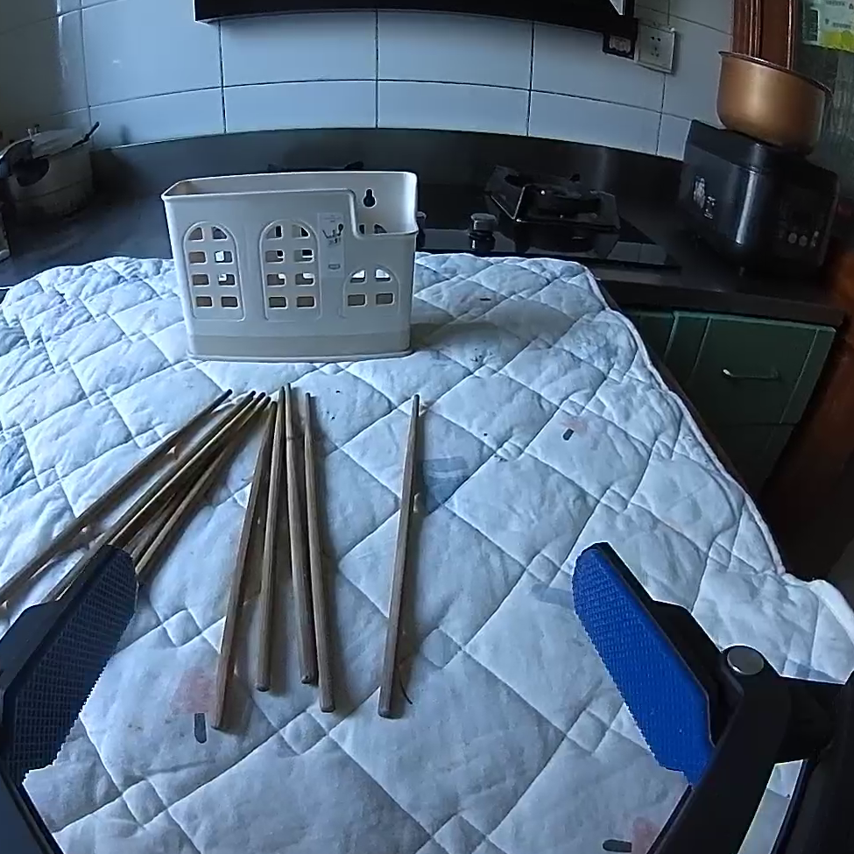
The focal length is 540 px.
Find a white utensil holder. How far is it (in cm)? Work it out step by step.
Location: (290, 266)
Edges: (176, 265), (412, 265)
Apparent size = 412 - 176 = 236 px
Actual size ≈ 18.6 cm
Depth = focal length * actual size / apparent size = 540 * 18.6 / 236 = 42.6 cm
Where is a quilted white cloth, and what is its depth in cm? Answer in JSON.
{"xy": [465, 815], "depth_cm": 16.4}
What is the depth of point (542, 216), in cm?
83.3
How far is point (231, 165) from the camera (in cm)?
107.5
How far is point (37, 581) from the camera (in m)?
0.26
